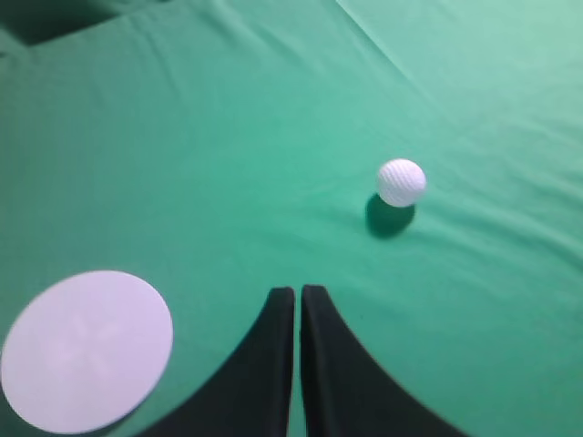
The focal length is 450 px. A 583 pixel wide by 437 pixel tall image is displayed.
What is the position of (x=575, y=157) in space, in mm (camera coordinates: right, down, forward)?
(250, -40, 398)

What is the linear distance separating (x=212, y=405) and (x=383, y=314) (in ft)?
0.935

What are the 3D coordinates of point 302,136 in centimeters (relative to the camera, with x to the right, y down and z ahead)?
(1.1, -6.6, 44.0)

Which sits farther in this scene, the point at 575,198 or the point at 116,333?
the point at 575,198

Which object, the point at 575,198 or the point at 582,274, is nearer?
the point at 582,274

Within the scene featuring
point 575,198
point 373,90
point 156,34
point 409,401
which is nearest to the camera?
point 409,401

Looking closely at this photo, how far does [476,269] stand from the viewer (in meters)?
0.349

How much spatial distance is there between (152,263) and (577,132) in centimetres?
39.7

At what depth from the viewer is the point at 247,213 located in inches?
15.58

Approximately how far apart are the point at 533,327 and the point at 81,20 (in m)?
0.605

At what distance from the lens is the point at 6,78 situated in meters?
0.526

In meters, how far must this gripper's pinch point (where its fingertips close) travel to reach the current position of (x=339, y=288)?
0.234

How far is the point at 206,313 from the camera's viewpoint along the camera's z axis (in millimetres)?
348

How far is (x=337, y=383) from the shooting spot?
0.244 ft

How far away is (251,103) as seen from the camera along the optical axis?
18.56 inches

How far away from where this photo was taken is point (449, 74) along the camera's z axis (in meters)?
0.470

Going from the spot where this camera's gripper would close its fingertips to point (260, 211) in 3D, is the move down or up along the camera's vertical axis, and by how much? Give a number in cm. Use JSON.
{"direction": "up", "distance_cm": 2.4}

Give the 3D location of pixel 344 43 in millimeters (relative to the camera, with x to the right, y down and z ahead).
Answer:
(60, -182, 512)

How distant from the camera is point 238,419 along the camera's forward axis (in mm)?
63

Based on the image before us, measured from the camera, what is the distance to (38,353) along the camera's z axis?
1.076ft

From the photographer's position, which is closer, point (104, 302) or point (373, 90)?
point (104, 302)

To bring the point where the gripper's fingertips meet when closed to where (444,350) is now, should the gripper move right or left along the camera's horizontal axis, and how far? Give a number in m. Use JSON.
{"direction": "right", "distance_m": 0.105}

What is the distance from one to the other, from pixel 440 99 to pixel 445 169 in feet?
0.292

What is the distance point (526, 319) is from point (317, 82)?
0.299m

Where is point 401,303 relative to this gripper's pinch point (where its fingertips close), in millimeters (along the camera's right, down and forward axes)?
(80, 44, 218)

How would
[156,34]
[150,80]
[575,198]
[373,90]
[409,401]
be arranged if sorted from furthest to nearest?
[156,34]
[150,80]
[373,90]
[575,198]
[409,401]

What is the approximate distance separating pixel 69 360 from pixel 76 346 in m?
0.010
